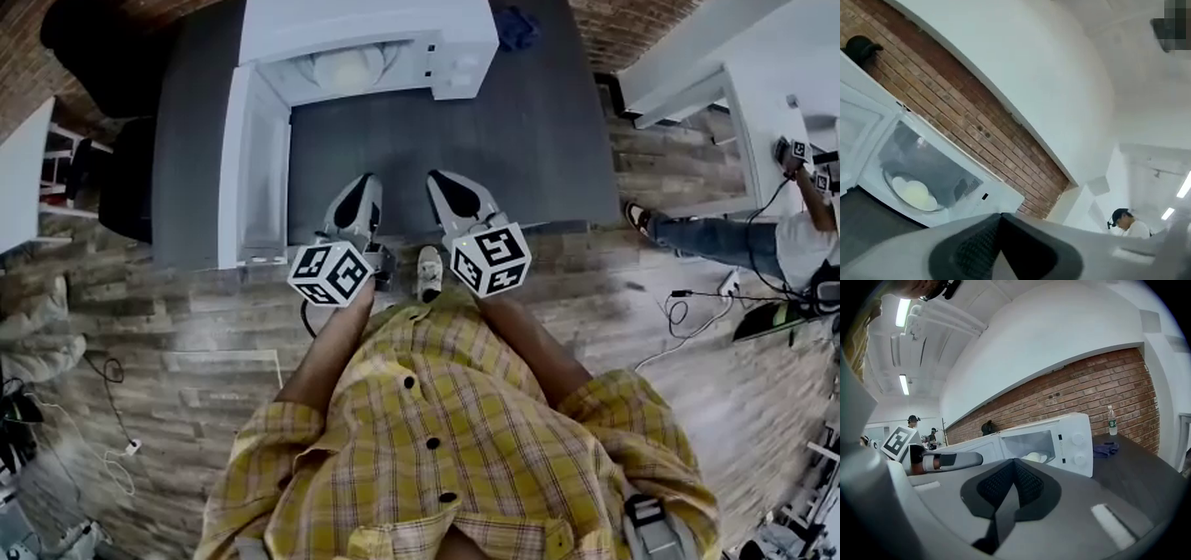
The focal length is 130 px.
| measured distance pixel column 994, row 208 to the dish @ column 913, row 191 | 24.3 centimeters |
| pixel column 1032, row 181 to pixel column 1092, row 103 straight line | 110.3 centimeters |
| the dish @ column 913, row 191 or pixel column 1032, row 181 in front | the dish @ column 913, row 191 |
| straight-line distance pixel column 895, row 200 to pixel column 992, row 197 | 27.0 centimeters |
